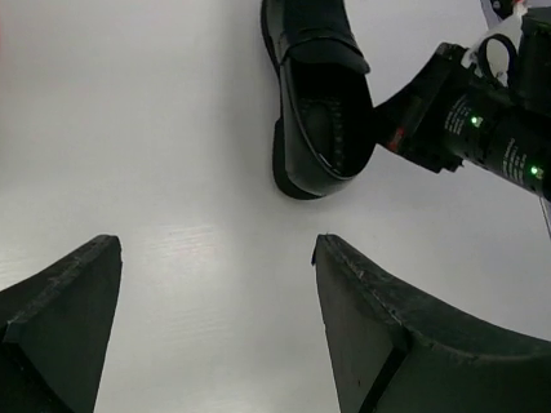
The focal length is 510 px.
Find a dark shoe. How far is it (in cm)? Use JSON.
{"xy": [324, 142], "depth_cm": 48.8}
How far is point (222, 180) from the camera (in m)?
0.557
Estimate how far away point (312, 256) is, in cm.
56.8
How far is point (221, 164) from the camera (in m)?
0.561
